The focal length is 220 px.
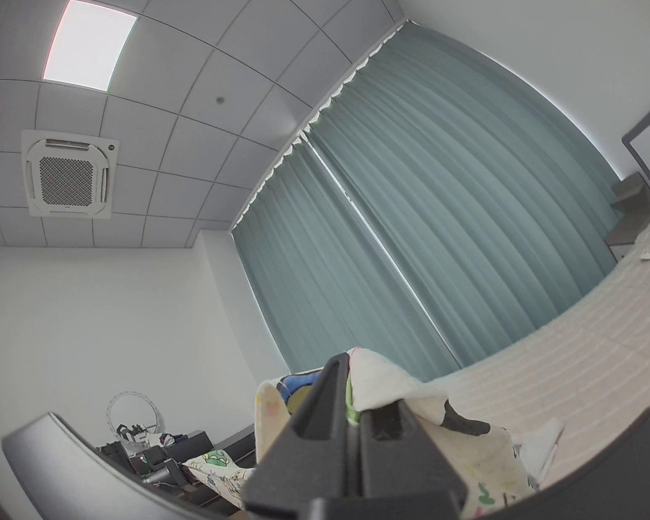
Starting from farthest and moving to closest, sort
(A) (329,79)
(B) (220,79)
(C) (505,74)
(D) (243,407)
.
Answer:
(D) (243,407), (A) (329,79), (B) (220,79), (C) (505,74)

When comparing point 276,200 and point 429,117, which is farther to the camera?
point 276,200

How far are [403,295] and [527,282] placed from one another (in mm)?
854

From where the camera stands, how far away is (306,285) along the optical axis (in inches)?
83.53

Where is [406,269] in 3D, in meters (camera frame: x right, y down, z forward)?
(0.588, 0.072, 1.513)

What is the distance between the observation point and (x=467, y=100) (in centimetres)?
111.1

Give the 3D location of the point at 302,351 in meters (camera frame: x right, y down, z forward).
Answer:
(-0.239, 0.950, 2.200)

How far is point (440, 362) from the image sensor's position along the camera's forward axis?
1.353m

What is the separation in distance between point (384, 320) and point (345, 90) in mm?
2147

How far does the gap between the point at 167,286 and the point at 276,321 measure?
1.401 metres

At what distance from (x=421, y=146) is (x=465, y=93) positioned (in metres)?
0.549

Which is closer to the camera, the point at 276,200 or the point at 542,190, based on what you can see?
the point at 542,190

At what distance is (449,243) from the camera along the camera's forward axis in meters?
1.313

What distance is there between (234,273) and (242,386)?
1334 mm

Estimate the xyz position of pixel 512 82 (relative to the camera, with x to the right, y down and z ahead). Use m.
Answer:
(1.295, -1.238, 0.886)

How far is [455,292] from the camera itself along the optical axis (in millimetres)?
1302

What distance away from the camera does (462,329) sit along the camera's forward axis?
1.277 metres

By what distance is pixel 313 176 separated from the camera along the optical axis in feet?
6.580

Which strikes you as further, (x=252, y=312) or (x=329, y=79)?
(x=252, y=312)

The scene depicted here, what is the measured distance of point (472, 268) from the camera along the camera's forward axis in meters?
1.229

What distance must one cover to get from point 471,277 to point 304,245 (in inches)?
58.08

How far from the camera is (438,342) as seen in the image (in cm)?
136.8

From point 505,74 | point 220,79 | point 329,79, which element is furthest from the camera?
point 329,79
